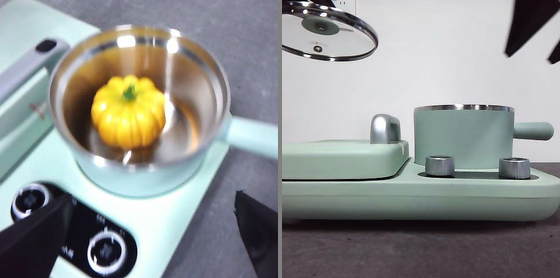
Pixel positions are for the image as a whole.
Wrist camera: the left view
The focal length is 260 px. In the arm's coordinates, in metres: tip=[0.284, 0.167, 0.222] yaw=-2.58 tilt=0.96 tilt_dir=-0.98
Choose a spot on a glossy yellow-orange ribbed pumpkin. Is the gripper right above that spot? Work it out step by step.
Glossy yellow-orange ribbed pumpkin: pixel (128, 111)
Spot straight below the gripper: (157, 255)
Gap right in the image ≈ -0.027 m
Gap up in the image ≈ 0.120 m
Image right, in the arm's axes = (cos(yaw), sin(yaw)) = (cos(-2.58), sin(-2.58)) = (-0.846, -0.533)
Image up, in the arm's axes = (-sin(yaw), cos(yaw)) = (0.533, -0.846)
Move = gap right · image right + gap up · image up = -0.027 · (-0.846, -0.533) + 0.120 · (0.533, -0.846) = (0.087, -0.087) m
Target = tip + move = (0.284, 0.167) + (0.087, -0.087) = (0.371, 0.080) m
Distance to move = √(0.087² + (-0.087)²) = 0.123 m
Lined up (within 0.02 m)? 0.123 ≥ 0.02, so no
